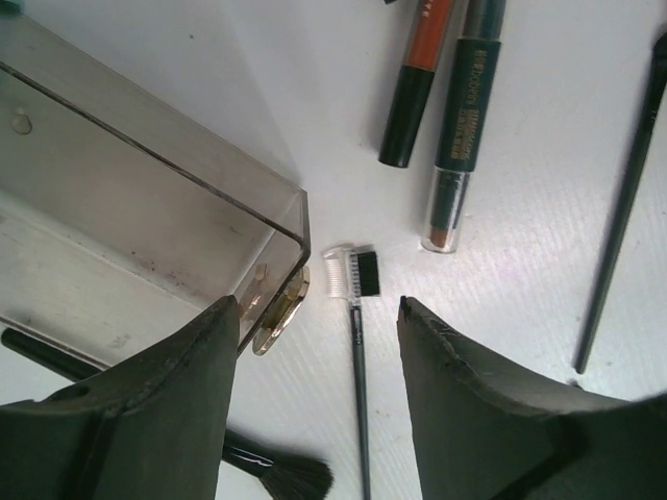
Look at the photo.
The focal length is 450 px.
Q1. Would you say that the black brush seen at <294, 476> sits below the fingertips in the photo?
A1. Yes.

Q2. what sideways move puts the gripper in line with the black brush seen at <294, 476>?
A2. Approximately 1.5 cm to the left.

